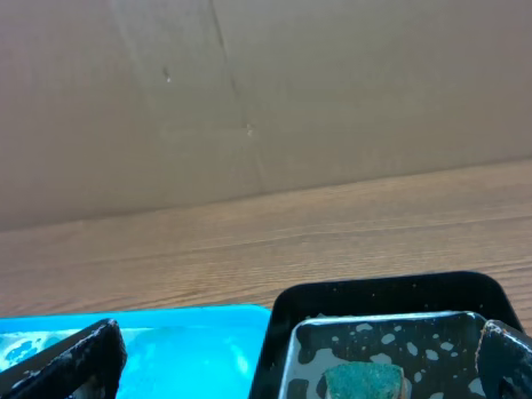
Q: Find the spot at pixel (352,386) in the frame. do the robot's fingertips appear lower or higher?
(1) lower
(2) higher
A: (2)
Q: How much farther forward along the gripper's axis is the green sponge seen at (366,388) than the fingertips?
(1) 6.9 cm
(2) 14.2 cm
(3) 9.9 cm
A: (3)
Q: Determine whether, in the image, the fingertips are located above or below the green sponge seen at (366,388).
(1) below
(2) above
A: (2)
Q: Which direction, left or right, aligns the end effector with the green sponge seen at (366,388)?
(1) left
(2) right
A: (2)
